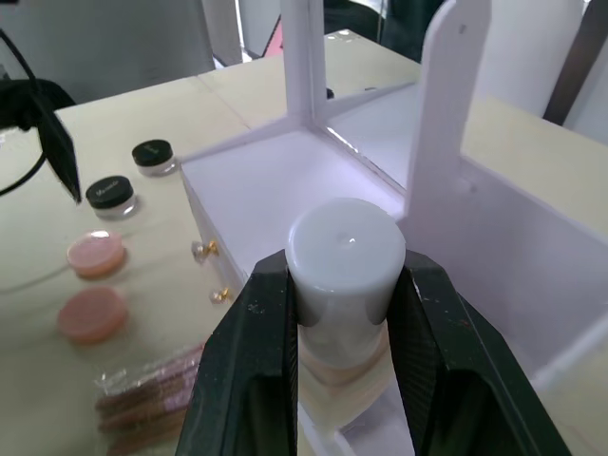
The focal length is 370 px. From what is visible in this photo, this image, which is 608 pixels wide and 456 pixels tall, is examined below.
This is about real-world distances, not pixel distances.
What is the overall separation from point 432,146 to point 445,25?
2.62 inches

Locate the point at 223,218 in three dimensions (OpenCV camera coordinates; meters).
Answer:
(-0.055, -0.004, 0.256)

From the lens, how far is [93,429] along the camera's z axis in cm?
27.2

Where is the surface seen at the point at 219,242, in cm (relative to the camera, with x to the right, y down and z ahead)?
(-5.6, 1.3, 24.6)

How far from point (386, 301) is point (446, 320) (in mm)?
19

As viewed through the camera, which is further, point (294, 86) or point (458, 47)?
point (294, 86)

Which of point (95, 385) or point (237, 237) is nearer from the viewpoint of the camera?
point (237, 237)

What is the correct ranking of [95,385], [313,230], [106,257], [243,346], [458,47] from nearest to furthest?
[243,346], [313,230], [458,47], [95,385], [106,257]

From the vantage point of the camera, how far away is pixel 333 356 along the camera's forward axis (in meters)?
0.097

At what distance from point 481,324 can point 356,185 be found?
20.7 centimetres

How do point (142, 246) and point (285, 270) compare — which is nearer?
point (285, 270)

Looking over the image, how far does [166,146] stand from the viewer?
1.686 feet

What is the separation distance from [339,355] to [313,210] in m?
0.039

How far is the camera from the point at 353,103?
1.138ft

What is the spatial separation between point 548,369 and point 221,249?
199mm

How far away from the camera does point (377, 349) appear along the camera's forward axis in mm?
103

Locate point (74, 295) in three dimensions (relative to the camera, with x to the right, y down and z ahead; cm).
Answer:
(-21.7, 6.9, 34.9)

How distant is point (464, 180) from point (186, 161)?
215mm

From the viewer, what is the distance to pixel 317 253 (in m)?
0.079

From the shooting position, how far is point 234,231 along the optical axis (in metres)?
0.245

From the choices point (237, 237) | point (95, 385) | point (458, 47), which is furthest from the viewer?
point (95, 385)

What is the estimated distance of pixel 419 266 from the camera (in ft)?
0.267

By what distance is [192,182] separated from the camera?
28.8 cm
